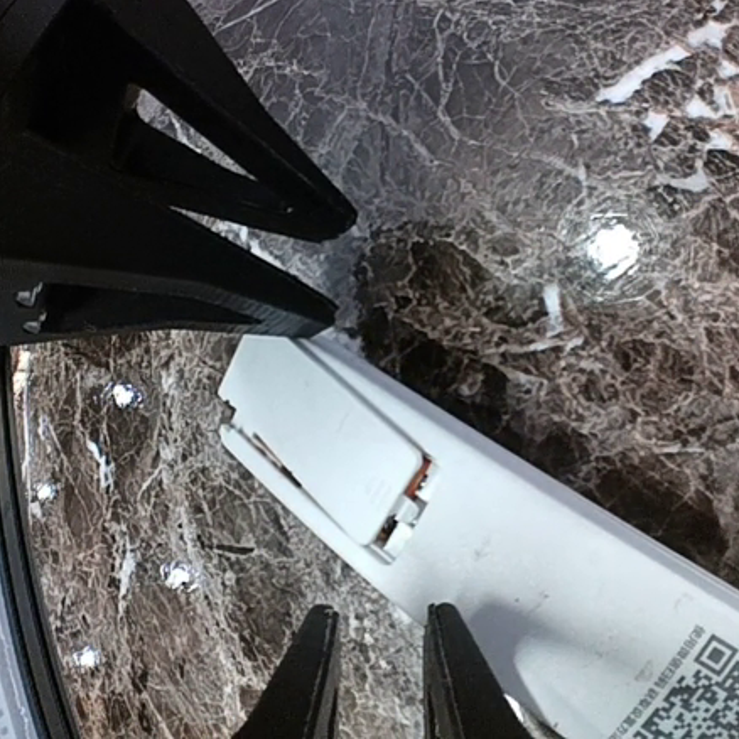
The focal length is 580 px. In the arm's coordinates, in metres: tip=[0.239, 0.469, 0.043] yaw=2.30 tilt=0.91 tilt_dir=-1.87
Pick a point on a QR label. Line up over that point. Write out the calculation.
QR label: pixel (726, 695)
Going straight down, the gripper lands at: (384, 628)
Offset right in the picture ≈ 0.057 m
Offset up in the picture ≈ -0.011 m
Picture right, in the arm's axes = (cos(yaw), sin(yaw)) = (cos(2.30), sin(2.30)) = (-0.666, 0.746)
Picture up, in the arm's axes = (-sin(yaw), cos(yaw)) = (-0.746, -0.666)
Move = offset right * picture right + offset up * picture up = 0.057 * (-0.666, 0.746) + (-0.011) * (-0.746, -0.666) = (-0.030, 0.050) m
Goal = tip + move = (0.239, 0.469) + (-0.030, 0.050) = (0.209, 0.519) m
Distance to move = sqrt((-0.030)^2 + 0.050^2) = 0.058 m
Already lined up (within 0.02 m)? 0.058 >= 0.02, so no
